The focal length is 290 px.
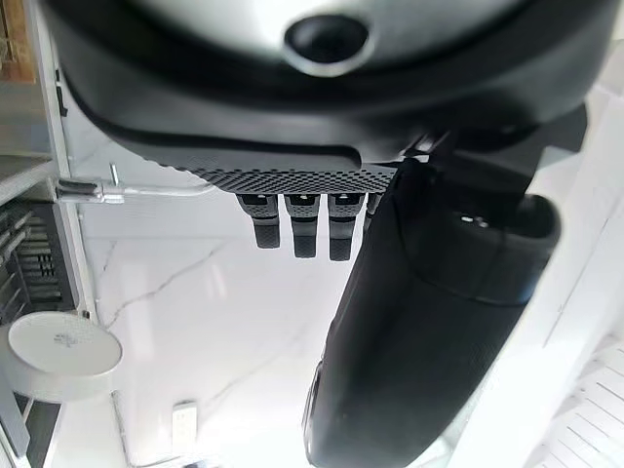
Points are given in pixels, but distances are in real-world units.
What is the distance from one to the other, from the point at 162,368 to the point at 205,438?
407mm

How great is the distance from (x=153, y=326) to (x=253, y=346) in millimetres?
332

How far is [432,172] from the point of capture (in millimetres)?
57

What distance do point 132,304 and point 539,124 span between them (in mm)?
911

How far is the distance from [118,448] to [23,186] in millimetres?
826

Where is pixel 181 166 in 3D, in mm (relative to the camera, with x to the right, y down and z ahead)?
(-34, -19, 68)

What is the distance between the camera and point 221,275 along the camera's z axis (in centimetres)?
85.6

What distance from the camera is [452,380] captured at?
2.65 inches

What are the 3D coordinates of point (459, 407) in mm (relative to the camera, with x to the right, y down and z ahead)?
(32, 38, 70)

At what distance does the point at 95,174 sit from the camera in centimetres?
61.0

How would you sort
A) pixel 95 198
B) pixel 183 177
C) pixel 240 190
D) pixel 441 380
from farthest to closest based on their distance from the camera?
pixel 183 177, pixel 95 198, pixel 240 190, pixel 441 380

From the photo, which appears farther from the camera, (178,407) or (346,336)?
(178,407)

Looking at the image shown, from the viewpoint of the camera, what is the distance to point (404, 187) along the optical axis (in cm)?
6.1

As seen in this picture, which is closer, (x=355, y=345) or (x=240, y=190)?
(x=355, y=345)

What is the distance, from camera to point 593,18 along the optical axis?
4.0cm

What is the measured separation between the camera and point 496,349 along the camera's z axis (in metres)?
0.063

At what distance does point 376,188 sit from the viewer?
0.117m
